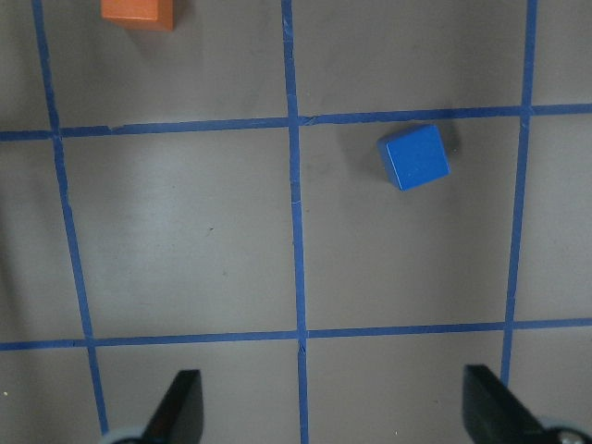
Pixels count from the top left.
Going straight from the surface at (535, 248) to the surface at (566, 128) covers 0.13 m.
Taking depth into account, the surface at (140, 50) and the surface at (262, 385) are 0.39 m apart.
The depth of the surface at (211, 322) is 0.49 m.
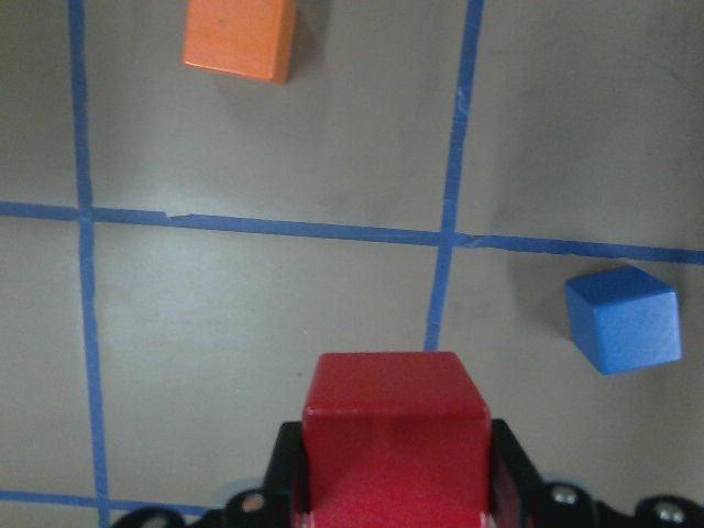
Going straight from the surface at (455, 182) to the surface at (374, 86) covers 0.08 m.
Taking depth into account, the surface at (523, 59) and the surface at (108, 208) are 0.29 m apart.
The depth of the surface at (108, 208) is 0.34 m.
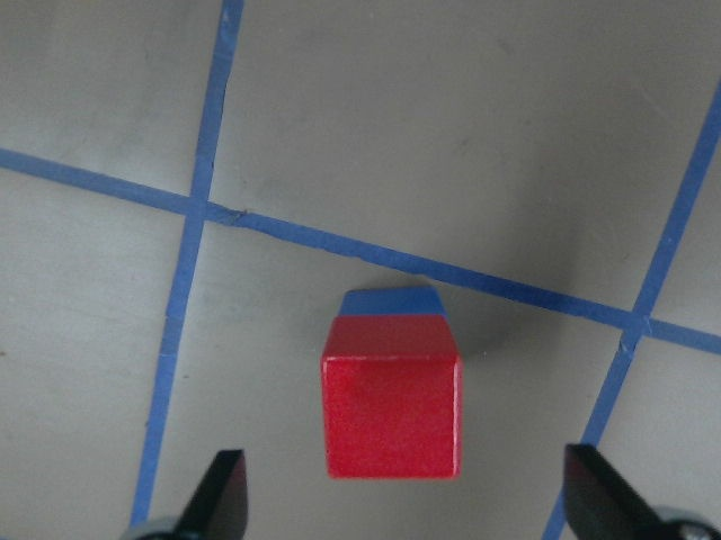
Going straight from the surface at (142, 138) to the surface at (651, 383) covers 0.30 m.
Taking depth into account, the surface at (402, 380) and the surface at (499, 314) are 0.11 m apart.
The depth of the surface at (402, 380) is 0.18 m.
